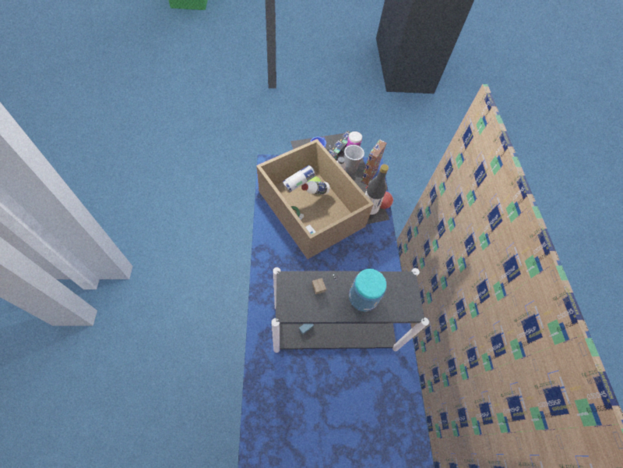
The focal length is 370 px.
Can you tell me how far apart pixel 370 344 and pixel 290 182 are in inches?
27.00

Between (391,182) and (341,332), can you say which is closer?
(341,332)

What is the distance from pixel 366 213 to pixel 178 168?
1788 millimetres

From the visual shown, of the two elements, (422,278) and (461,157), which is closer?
(461,157)

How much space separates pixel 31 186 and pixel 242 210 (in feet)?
4.21

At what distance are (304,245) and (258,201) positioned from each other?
0.33 meters

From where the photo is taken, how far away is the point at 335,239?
4.905ft

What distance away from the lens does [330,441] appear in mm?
1164

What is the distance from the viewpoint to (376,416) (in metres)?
1.21

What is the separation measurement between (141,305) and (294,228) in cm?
128.4

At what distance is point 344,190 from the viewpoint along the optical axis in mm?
1567

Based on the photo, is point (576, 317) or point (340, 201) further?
point (340, 201)

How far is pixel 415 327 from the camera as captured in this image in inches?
43.24

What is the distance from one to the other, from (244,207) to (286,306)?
64.46 inches

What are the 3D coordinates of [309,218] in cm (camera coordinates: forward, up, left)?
(158.2, 6.9, 0.8)

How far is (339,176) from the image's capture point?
1.55 m

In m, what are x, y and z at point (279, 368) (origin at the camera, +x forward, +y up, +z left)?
(1.264, -0.464, 0.109)

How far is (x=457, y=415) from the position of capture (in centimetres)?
162.9

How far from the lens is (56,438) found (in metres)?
1.81

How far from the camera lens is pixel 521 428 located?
3.917 feet

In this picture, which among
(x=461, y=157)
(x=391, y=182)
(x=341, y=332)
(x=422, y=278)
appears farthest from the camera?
(x=391, y=182)

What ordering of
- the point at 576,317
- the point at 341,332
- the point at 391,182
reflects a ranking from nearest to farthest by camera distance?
1. the point at 576,317
2. the point at 341,332
3. the point at 391,182

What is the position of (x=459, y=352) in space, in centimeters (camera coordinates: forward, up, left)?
(162.2, -52.7, -65.5)
